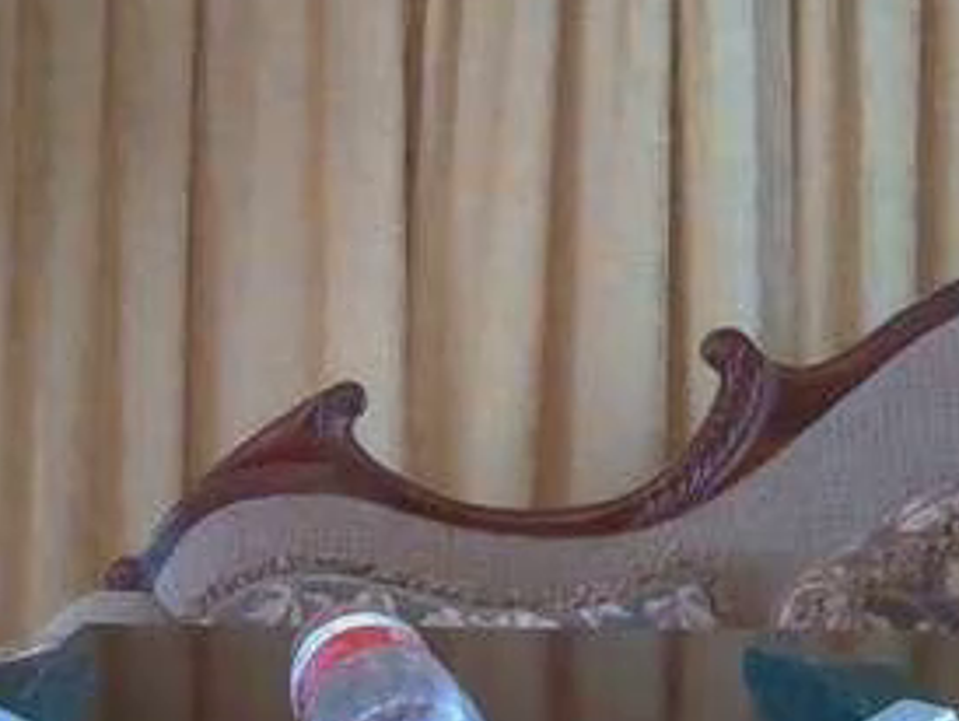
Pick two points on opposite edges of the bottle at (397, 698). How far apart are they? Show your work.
True size ≈ 6.8 cm
Endpoints: (292, 698), (467, 698)
Size in the image = 467 - 292 = 175 px
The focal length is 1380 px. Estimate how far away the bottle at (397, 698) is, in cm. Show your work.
Distance = focal length × true size / size in the image = 1380 × 6.8 / 175 = 53.6 cm
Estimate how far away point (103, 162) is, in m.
2.554
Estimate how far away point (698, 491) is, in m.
1.986
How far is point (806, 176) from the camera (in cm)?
253.2
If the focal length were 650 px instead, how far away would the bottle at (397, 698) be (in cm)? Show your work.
Distance = focal length × true size / size in the image = 650 × 6.8 / 175 = 25.3 cm
